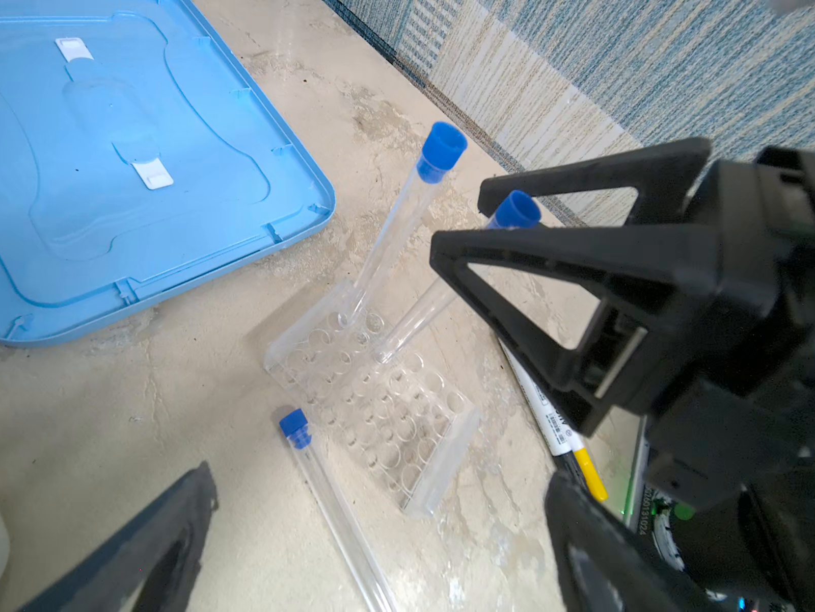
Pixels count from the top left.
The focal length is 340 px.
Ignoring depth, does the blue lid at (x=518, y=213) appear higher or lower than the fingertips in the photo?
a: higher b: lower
a
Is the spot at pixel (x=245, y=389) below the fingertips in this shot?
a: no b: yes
a
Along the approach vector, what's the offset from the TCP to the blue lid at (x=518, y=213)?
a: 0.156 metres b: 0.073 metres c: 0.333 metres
b
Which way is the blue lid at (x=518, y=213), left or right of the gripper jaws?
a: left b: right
b
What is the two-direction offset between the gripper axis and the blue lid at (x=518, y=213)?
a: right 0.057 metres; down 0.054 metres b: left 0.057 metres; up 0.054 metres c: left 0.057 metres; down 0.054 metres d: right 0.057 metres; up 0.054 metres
d
